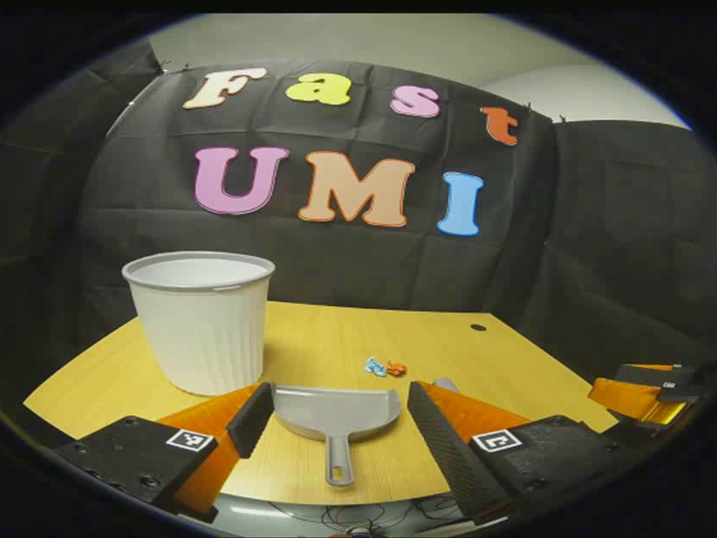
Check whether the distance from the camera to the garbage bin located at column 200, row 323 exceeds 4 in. yes
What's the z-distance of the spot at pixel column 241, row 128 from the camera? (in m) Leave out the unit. 0.571
